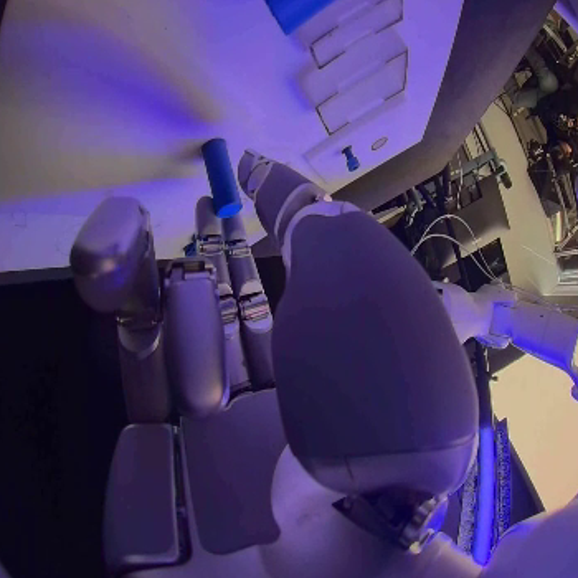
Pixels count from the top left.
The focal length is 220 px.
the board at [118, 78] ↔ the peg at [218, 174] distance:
6.9cm
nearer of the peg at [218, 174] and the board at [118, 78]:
The board
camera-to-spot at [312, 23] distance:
7.7cm
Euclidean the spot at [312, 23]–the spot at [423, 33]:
9.6cm
